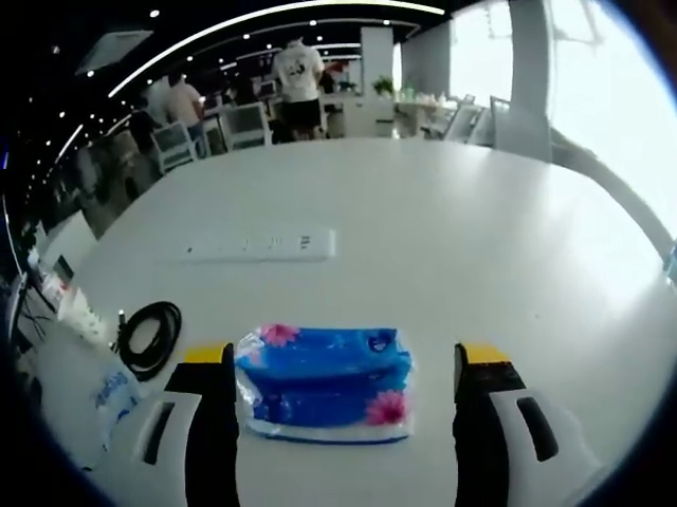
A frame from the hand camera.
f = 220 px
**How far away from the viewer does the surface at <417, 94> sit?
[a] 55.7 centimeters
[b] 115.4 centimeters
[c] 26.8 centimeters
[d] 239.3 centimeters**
d

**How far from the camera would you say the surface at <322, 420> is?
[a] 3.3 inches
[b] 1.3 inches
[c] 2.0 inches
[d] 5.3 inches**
d

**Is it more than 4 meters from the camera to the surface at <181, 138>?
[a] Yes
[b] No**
b

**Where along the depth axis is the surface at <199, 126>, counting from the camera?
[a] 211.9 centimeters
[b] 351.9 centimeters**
a

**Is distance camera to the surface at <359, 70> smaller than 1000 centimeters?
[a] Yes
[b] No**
a

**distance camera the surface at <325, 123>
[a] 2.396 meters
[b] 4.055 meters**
a

